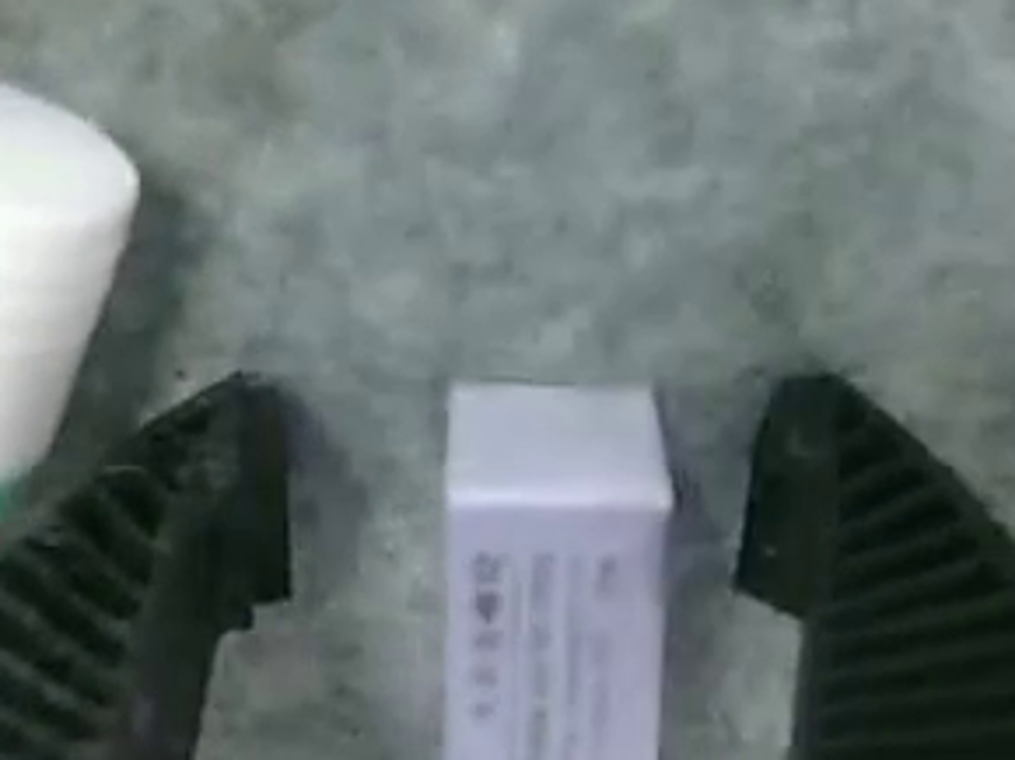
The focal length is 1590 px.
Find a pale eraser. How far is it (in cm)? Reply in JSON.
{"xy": [554, 733], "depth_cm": 11.5}
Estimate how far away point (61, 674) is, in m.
0.096
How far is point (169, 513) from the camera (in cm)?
10.7
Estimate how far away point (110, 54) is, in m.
0.109
